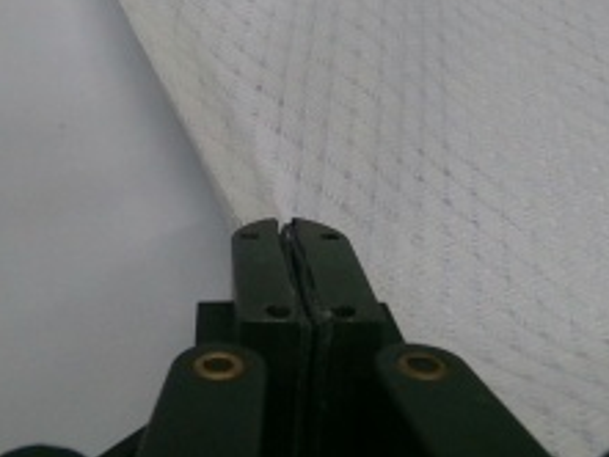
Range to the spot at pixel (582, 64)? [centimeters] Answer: Estimated at 16.9 cm.
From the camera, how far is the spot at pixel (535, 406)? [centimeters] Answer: I'd estimate 9.8 cm.
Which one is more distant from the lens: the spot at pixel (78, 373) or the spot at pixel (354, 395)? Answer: I think the spot at pixel (78, 373).
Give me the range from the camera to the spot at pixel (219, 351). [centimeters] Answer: Somewhere near 7.1 cm.
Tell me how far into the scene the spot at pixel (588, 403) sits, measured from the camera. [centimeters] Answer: 10.0 cm or so.
